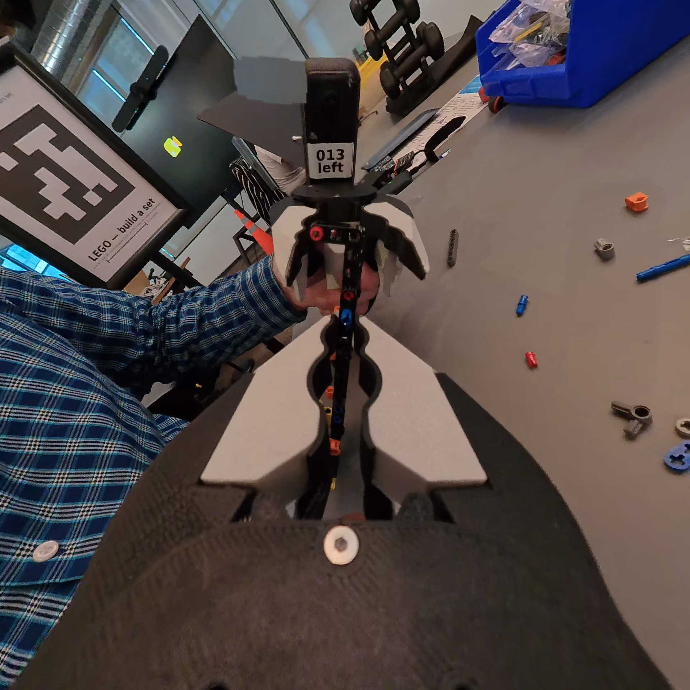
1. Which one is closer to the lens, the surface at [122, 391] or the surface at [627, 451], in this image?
The surface at [627, 451].
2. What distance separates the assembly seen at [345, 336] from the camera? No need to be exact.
0.13 m.
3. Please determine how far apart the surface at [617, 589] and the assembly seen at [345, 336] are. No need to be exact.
0.16 m.
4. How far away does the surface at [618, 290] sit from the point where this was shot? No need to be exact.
0.19 m.
